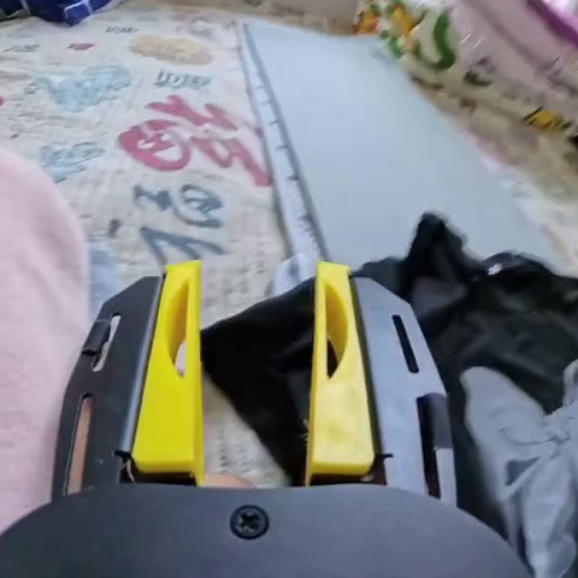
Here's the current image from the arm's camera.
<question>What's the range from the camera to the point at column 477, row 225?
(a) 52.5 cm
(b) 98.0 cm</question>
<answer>a</answer>
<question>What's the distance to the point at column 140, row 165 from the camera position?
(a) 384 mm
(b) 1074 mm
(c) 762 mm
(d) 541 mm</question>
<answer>a</answer>
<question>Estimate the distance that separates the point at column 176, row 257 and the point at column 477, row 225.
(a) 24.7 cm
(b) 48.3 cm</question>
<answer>b</answer>
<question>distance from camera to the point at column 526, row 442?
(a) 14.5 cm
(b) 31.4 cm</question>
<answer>b</answer>
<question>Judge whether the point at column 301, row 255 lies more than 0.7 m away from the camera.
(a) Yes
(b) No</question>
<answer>b</answer>
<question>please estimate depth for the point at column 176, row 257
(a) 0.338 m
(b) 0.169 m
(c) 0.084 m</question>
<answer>a</answer>
